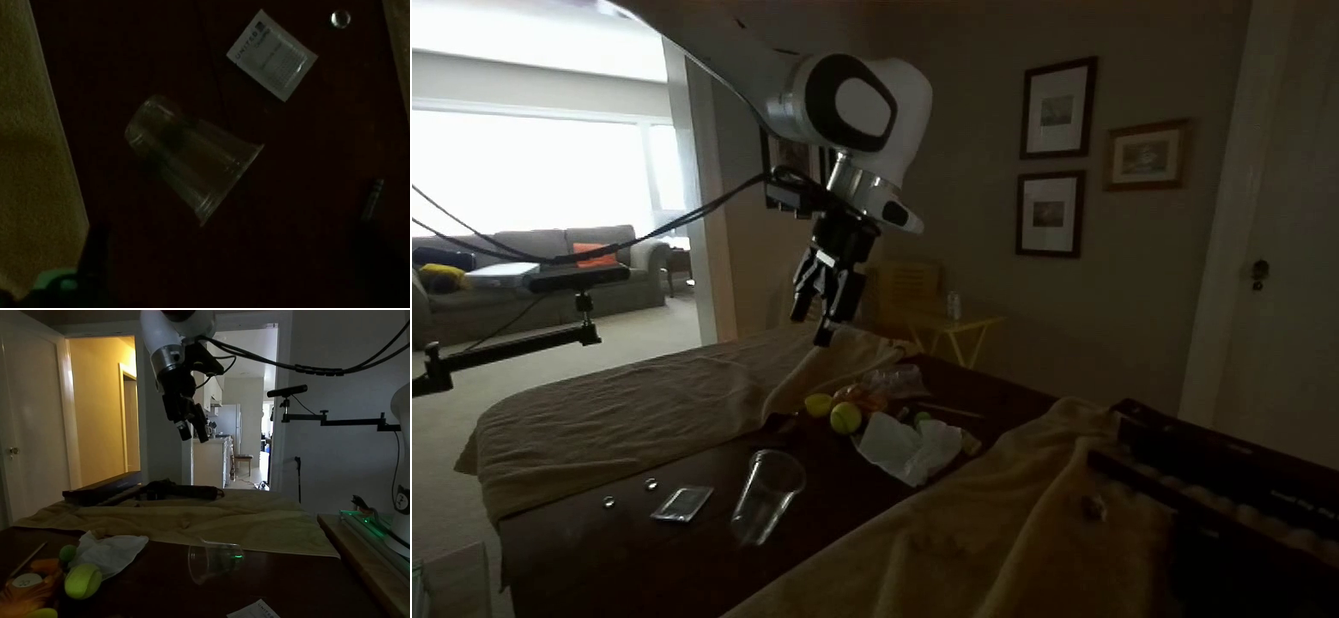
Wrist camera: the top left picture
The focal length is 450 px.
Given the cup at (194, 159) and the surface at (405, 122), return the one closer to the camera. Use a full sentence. Weighing the cup at (194, 159) against the surface at (405, 122) for camera distance, the nearer is the cup at (194, 159).
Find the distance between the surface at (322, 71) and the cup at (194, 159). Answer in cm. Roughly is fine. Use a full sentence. The vector from the surface at (322, 71) to the cup at (194, 159) has a length of 18 centimeters.
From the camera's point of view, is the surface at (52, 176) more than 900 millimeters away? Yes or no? No
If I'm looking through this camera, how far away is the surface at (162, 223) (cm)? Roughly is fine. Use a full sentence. The distance from the camera to the surface at (162, 223) is 45 centimeters.
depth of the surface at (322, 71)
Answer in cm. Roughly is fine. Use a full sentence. From the lens, the surface at (322, 71) is about 50 centimeters away.
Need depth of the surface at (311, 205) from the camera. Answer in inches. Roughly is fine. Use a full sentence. In camera coordinates, the surface at (311, 205) has a depth of 19 inches.
